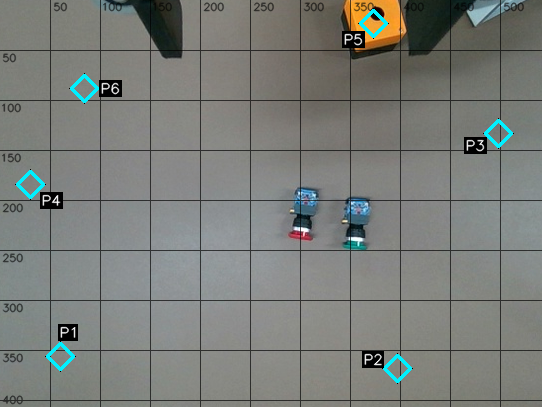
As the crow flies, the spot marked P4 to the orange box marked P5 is 23.5 inches.
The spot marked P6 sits 24.4 inches from the camera.
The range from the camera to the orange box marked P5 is 21.9 inches.
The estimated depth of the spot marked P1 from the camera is 23.8 inches.
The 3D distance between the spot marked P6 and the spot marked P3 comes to 26.9 inches.
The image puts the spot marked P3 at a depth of 24.3 inches.
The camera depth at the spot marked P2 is 23.7 inches.
